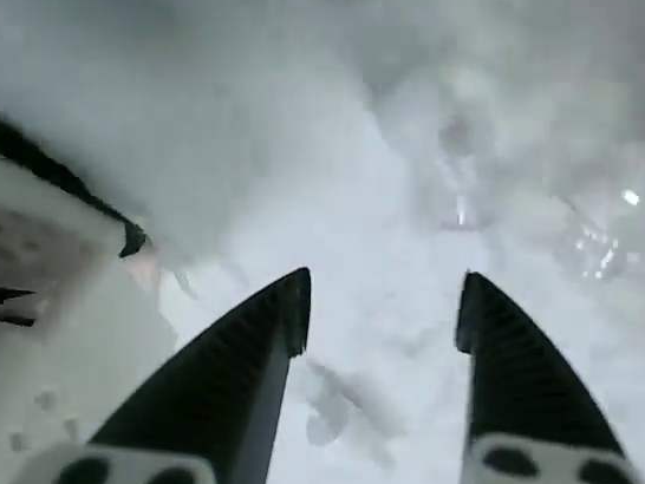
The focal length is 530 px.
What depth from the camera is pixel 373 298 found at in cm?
22.4

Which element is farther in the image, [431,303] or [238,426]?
[431,303]

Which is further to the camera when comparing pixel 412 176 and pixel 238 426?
pixel 412 176

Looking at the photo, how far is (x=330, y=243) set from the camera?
215 mm

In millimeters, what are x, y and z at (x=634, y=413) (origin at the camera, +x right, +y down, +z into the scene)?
(137, 76, 228)

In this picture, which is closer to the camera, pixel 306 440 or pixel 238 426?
pixel 238 426

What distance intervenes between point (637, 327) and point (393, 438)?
12.2cm

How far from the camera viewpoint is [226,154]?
0.202 meters

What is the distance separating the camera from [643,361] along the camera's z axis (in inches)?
8.62

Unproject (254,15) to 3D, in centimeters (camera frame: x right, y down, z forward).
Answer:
(-2.2, -7.2, 17.1)

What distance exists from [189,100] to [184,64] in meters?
0.013

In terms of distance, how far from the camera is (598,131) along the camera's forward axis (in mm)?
182

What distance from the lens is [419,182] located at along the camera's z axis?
20.1 cm

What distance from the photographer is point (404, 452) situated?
264 mm

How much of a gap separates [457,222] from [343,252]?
0.047 m

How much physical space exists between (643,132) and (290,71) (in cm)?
12.5

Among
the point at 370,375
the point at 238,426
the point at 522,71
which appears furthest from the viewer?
the point at 370,375

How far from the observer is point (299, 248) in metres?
0.219

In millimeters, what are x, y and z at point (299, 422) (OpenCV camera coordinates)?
(-11, 87, 260)

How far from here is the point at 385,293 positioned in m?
0.222

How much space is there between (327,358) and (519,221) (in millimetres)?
102

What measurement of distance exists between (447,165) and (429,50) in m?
0.043

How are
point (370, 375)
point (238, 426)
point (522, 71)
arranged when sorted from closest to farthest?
1. point (238, 426)
2. point (522, 71)
3. point (370, 375)
